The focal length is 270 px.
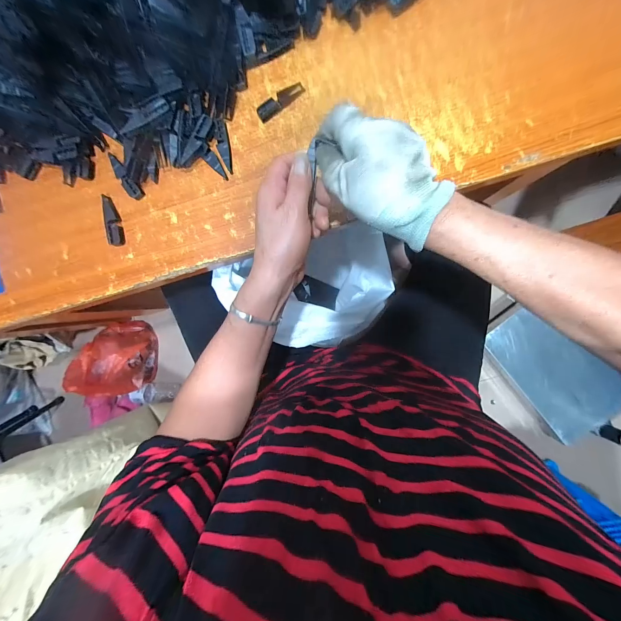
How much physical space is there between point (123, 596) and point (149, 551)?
0.071 feet

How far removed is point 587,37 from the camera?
328mm

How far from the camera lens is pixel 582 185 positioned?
0.846m

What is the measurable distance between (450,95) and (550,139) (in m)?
0.130

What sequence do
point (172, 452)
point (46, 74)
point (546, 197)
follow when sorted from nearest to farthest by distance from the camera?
point (172, 452) < point (46, 74) < point (546, 197)

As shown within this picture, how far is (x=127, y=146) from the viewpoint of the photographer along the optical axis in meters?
0.343

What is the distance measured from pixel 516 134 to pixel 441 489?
0.400 metres

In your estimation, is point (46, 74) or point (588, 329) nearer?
point (588, 329)

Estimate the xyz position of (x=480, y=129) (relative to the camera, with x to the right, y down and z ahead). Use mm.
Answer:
(209, -222, 337)

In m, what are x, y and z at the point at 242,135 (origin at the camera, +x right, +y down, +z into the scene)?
(-0.088, -0.228, 0.358)

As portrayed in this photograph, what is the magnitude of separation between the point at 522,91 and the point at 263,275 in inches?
15.19

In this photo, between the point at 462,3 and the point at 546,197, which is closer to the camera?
the point at 462,3

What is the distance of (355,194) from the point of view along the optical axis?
0.765 feet

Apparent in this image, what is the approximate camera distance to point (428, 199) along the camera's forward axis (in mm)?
220

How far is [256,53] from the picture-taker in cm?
34.0

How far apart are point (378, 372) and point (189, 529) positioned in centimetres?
24.0

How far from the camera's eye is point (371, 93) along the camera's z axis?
0.345 m

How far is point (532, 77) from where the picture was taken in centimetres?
33.0

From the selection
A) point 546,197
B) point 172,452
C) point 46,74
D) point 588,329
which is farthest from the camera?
point 546,197

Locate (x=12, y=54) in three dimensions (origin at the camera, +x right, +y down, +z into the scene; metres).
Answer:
(-0.338, -0.290, 0.311)

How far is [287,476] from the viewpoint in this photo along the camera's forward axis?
20.9 centimetres

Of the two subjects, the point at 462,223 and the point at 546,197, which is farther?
the point at 546,197

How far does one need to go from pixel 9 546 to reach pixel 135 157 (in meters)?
0.706
